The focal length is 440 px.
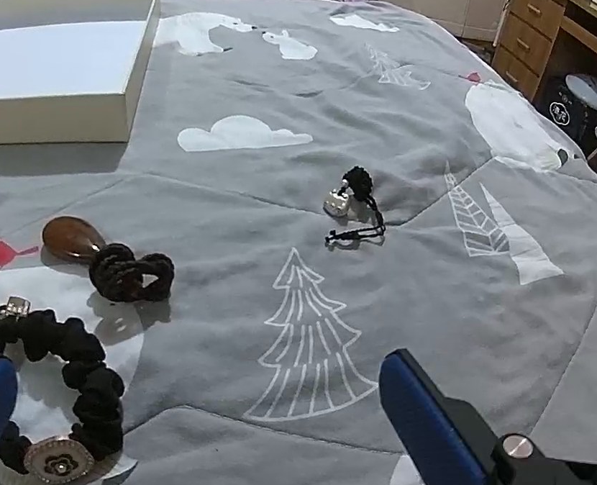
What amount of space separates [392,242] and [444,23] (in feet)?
9.358

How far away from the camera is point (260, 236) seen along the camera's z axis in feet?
0.706

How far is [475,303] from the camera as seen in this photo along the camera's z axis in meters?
0.212

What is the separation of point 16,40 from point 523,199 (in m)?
0.457

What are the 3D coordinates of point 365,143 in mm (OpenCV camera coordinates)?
(45, -64, 285)

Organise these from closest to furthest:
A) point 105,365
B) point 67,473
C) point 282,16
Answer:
point 67,473 < point 105,365 < point 282,16

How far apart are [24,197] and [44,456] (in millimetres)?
146

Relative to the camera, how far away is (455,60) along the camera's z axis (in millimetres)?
425

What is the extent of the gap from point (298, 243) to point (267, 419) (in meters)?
0.090

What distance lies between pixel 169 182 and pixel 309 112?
0.119 metres

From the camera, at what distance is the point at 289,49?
0.362m

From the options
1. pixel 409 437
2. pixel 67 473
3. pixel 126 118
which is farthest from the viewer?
pixel 126 118

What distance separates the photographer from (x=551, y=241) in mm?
256

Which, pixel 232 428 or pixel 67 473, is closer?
pixel 67 473

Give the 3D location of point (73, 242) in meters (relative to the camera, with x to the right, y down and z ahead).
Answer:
(-0.101, 0.001, 0.182)

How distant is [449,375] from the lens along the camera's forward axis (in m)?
0.182

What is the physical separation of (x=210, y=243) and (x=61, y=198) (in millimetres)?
86

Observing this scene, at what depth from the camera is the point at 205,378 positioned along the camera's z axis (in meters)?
0.161

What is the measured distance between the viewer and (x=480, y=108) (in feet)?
1.157

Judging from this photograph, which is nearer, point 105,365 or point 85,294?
point 105,365

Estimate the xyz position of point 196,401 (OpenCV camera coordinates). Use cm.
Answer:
(-3.6, 5.9, 15.4)

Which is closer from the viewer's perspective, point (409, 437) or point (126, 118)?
point (409, 437)

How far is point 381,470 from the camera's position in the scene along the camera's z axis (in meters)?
0.149
